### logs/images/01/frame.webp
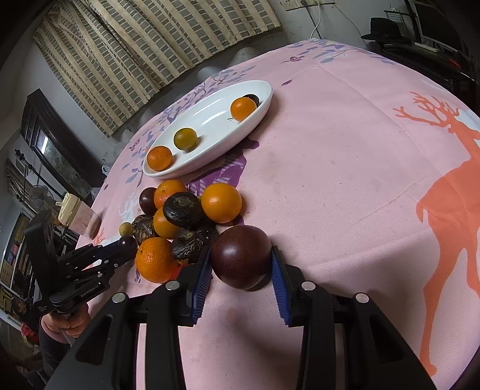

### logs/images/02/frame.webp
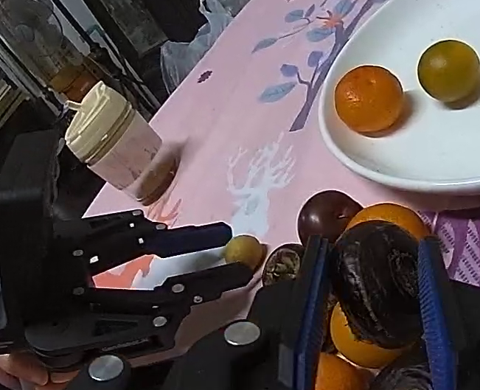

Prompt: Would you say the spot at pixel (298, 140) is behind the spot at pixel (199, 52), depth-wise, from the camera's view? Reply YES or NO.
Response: NO

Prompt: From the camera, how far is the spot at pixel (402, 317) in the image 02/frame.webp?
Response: Estimated at 122 mm.

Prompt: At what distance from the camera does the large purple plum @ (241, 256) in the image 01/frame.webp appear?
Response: About 98 mm from the camera.

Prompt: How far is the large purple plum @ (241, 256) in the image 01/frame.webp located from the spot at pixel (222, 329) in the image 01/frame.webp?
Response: Roughly 64 mm.

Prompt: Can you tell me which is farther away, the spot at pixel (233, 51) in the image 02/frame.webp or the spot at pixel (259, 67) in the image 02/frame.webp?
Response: It's the spot at pixel (233, 51) in the image 02/frame.webp.

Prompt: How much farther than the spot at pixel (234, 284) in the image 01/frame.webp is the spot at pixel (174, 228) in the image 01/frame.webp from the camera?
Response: Roughly 64 mm.

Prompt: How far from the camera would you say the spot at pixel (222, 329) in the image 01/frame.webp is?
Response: It's about 109 mm away.

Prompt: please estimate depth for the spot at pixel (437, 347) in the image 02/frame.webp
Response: 79 mm, roughly.

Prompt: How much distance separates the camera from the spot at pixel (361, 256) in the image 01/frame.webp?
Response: That's 93 mm.

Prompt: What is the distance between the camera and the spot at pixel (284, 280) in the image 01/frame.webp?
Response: About 80 mm from the camera.

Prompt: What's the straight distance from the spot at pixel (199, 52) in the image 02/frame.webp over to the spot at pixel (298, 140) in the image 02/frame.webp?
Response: About 1151 mm.

